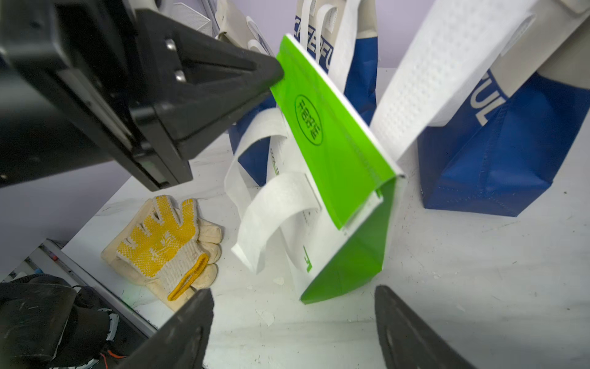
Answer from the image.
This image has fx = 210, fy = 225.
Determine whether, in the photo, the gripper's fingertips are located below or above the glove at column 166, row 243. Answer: The gripper's fingertips appear below the glove at column 166, row 243 in the photo.
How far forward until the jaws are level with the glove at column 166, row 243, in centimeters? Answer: That'd be 22.1 cm.
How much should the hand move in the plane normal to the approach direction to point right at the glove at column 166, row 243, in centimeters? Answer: The gripper should go 22.8 cm left and 17.3 cm down.
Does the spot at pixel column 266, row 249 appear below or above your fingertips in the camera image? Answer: The spot at pixel column 266, row 249 appears above the fingertips in the camera image.
